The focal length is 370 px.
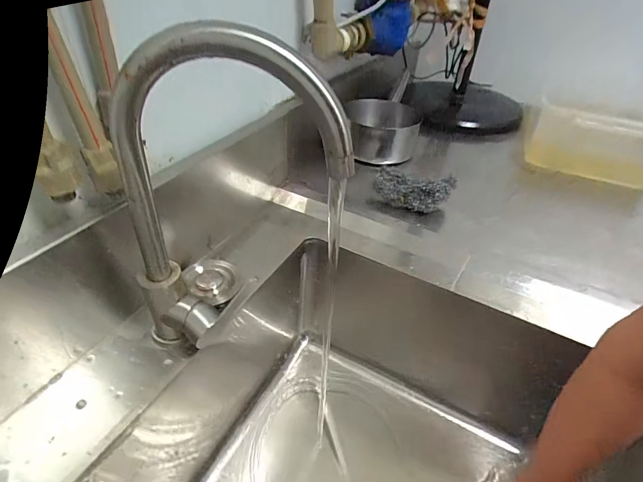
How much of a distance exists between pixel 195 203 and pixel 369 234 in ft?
1.23

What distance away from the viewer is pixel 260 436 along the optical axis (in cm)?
62.6

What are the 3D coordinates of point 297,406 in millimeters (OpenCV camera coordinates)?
(-44, 300, 677)

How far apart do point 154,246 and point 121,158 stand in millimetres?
96

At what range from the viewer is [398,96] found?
1.19 metres

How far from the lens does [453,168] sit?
3.167ft

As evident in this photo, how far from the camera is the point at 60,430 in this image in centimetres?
36.6

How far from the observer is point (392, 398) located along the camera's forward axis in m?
0.70

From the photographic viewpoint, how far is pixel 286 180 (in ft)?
2.31

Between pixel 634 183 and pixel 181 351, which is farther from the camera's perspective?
pixel 634 183

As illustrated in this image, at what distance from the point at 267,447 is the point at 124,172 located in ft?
1.69

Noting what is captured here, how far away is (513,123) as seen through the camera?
3.491ft

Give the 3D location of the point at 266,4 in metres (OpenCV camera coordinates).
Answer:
(-0.083, -0.358, 0.565)

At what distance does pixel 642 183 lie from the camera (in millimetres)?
756

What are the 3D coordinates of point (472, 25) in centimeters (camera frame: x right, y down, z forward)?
(41.4, -59.1, 102.3)

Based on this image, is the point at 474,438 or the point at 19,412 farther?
the point at 474,438

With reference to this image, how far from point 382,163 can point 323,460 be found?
58.5 centimetres

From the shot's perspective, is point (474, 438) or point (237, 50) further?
point (474, 438)

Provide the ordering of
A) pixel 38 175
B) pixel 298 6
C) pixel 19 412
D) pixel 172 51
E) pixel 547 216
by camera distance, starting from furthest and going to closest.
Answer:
pixel 547 216, pixel 298 6, pixel 19 412, pixel 38 175, pixel 172 51

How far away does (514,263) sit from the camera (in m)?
0.58

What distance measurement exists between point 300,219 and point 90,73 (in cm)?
37.1

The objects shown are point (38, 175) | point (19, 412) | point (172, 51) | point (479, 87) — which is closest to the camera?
point (172, 51)

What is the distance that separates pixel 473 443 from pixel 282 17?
778mm
